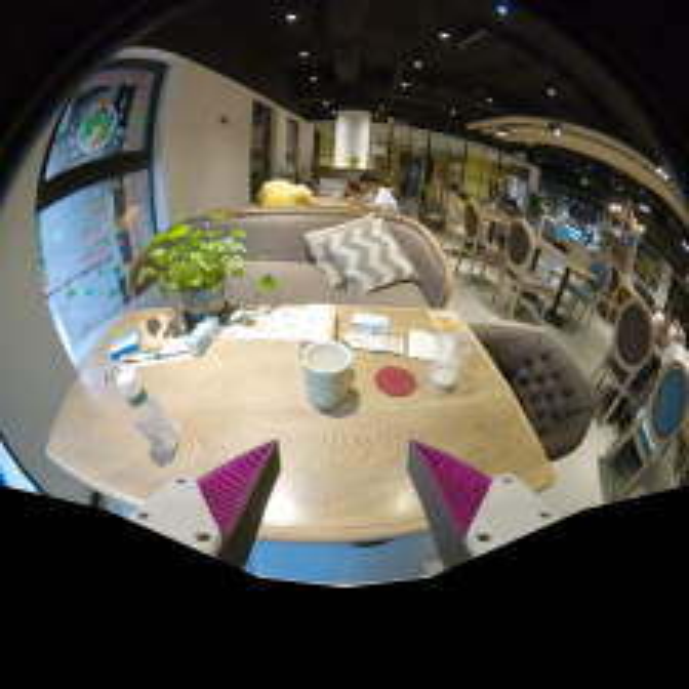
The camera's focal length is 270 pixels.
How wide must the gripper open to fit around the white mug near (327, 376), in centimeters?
around 7.8 cm

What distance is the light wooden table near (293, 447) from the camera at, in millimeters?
around 419 mm

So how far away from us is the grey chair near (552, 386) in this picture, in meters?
around 0.731 m

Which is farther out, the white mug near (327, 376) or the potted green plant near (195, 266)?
the potted green plant

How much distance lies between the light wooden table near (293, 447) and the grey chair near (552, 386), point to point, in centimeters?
around 87.7 cm

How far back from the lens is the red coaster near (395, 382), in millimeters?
around 556 mm

